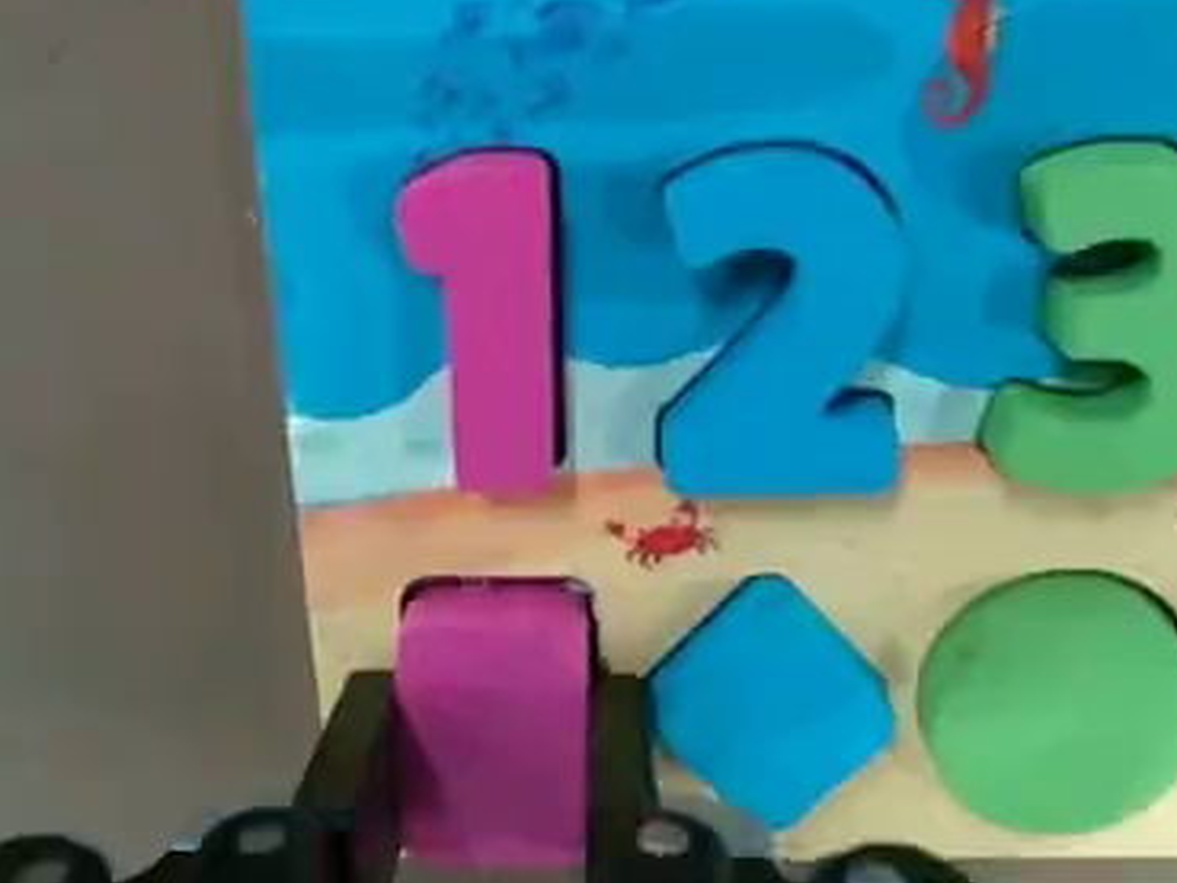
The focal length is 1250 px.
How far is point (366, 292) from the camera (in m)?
0.136
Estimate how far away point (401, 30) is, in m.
0.126
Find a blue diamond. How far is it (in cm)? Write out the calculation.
Position in the image: (778, 695)
Opposite edges: (700, 778), (843, 635)
Apparent span = sqrt((843 - 700)^2 + (778 - 635)^2) = 202 px
True span: about 2.5 cm
Distance from the camera = focal length * true span / apparent span = 1250 * 2.5 / 202 = 15.5 cm
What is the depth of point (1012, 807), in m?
0.149
